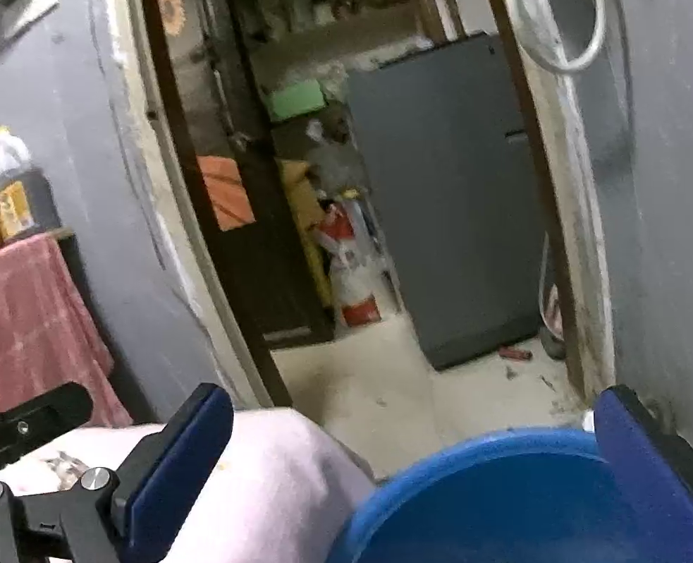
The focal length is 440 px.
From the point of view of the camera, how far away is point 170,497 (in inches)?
3.07

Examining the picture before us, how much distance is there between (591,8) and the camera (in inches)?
21.19

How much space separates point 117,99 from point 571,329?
1028mm

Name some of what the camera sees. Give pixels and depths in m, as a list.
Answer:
- grey cabinet (448,192): 1.052 m

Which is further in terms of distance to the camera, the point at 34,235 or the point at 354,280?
the point at 354,280

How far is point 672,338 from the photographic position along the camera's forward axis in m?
0.639

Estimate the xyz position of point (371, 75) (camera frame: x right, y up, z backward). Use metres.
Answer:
(0.049, 0.495, -0.966)

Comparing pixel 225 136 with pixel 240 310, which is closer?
pixel 240 310

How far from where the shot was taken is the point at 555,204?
736 mm

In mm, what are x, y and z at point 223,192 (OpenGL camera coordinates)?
(-465, 324, -1548)

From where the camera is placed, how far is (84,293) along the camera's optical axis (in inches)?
30.95

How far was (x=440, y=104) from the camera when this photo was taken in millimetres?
987

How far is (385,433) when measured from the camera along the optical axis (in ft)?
3.475

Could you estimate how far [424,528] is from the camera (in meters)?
0.342

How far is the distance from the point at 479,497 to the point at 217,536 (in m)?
0.240

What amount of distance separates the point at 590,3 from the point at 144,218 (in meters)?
0.881

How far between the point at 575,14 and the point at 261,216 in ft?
4.093

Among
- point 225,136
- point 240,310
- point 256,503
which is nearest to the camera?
point 256,503
